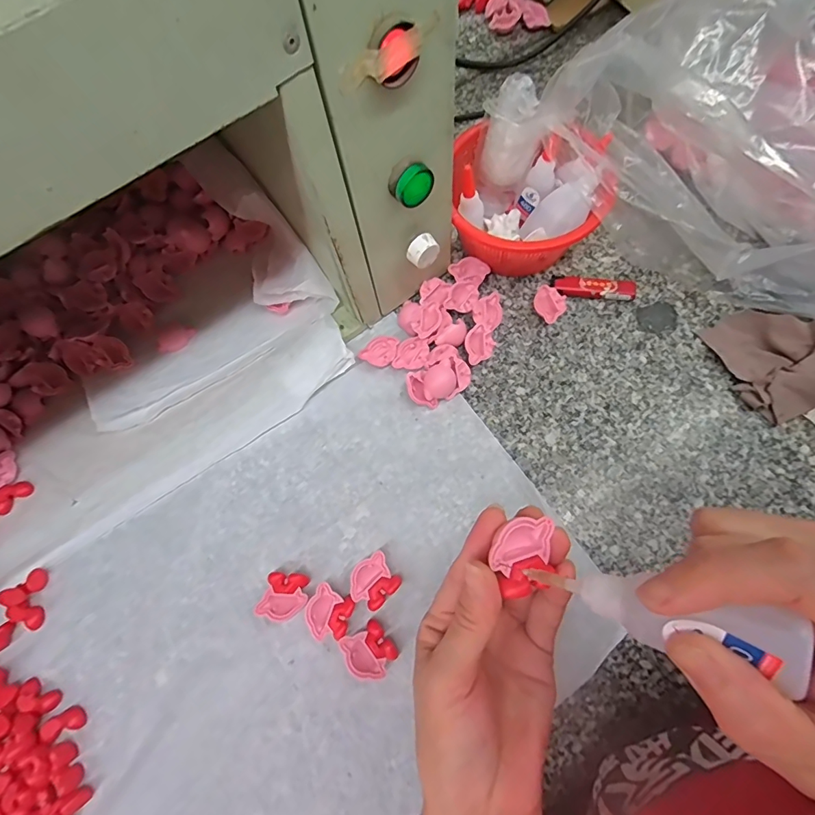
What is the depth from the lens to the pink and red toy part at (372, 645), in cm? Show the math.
Opposite edges: (355, 633), (382, 677)
Real size across the view ≈ 3.8 cm
Size in pixels = √((382 − 355)² + (677 − 633)²) = 52 px
Focal length ≈ 440 px
Distance from the camera = focal length × real size / size in pixels = 440 × 3.8 / 52 = 32.2 cm
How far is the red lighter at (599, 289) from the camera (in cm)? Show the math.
Opposite edges: (550, 285), (637, 291)
Real size across the view ≈ 8.1 cm
Size in pixels = √((637 − 550)² + (291 − 285)²) = 87 px
Distance from the camera = focal length × real size / size in pixels = 440 × 8.1 / 87 = 41.0 cm
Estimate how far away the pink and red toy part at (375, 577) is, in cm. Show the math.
Opposite edges: (351, 598), (390, 571)
Real size across the view ≈ 3.6 cm
Size in pixels = √((390 − 351)² + (598 − 571)²) = 47 px
Distance from the camera = focal length × real size / size in pixels = 440 × 3.6 / 47 = 33.7 cm
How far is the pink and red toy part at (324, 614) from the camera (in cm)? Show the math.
Opposite edges: (322, 582), (322, 639)
Real size across the view ≈ 4.3 cm
Size in pixels = 639 − 582 = 57 px
Distance from the camera = focal length × real size / size in pixels = 440 × 4.3 / 57 = 33.2 cm
